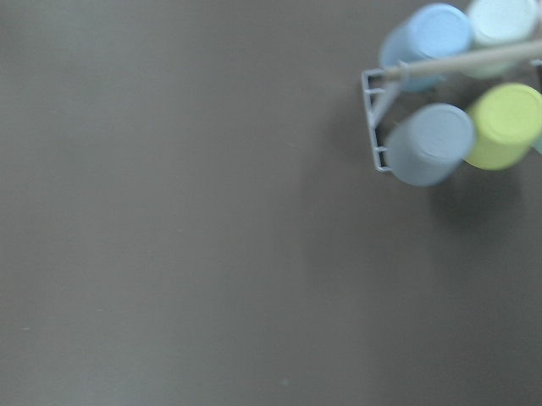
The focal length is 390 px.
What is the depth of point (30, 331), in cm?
54.1
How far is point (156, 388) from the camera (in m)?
0.516
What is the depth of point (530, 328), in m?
0.477
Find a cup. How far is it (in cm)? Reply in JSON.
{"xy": [428, 145], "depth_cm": 35.8}
